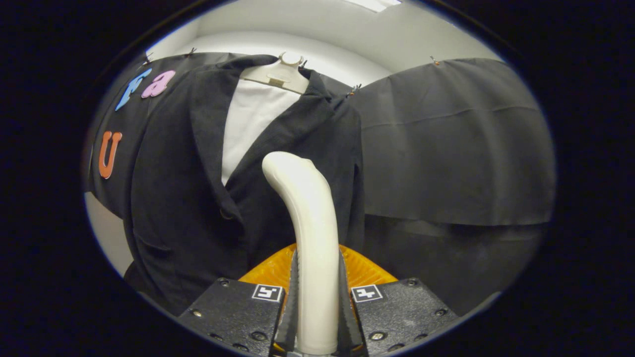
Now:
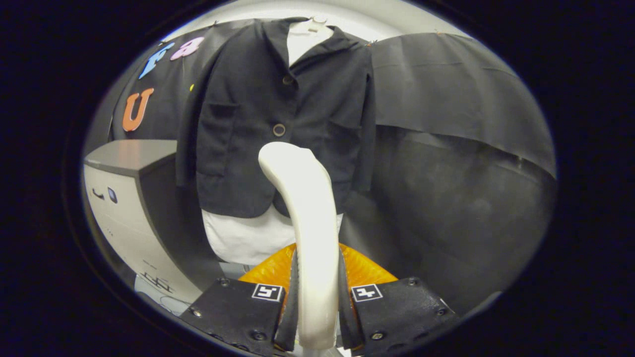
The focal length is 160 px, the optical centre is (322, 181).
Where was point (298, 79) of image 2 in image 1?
hidden
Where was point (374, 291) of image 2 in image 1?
on the gripper
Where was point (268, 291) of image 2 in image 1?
on the gripper
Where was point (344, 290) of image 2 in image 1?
on the gripper
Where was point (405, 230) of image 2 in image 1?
hidden
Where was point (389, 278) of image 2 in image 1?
on the gripper
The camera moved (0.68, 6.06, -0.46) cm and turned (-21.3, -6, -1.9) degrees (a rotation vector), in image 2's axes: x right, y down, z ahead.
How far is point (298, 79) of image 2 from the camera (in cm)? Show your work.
In image 1: hidden, so can't triangulate
Estimated depth ≈ 18.6 cm
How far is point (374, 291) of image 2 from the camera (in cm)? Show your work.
In image 1: it moves with the camera, so can't triangulate
Estimated depth ≈ 5.7 cm
